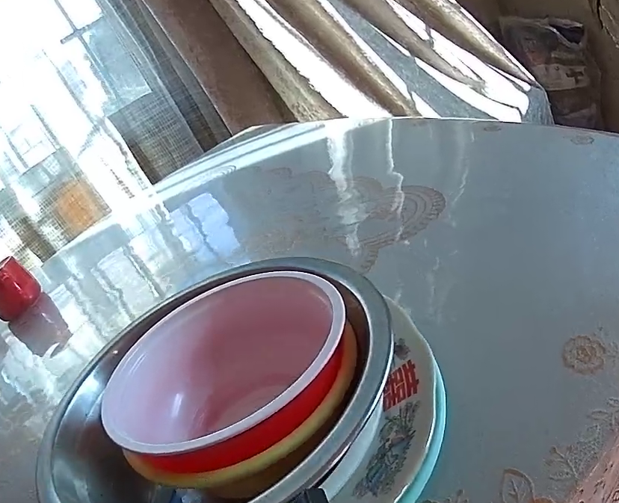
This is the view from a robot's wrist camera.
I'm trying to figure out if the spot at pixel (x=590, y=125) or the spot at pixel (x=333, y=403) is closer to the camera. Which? the spot at pixel (x=333, y=403)
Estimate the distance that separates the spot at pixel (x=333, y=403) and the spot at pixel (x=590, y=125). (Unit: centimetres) roughly 212.5 centimeters
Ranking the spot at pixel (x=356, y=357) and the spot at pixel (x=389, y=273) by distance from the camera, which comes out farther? the spot at pixel (x=389, y=273)
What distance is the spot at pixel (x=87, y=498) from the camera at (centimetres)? roughly 15.0 centimeters
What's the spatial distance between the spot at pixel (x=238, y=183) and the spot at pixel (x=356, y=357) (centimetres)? roughly 53.7 centimeters
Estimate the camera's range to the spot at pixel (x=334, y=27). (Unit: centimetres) roughly 102.4 centimeters
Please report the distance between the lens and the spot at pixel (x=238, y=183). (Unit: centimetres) roughly 67.3 centimeters
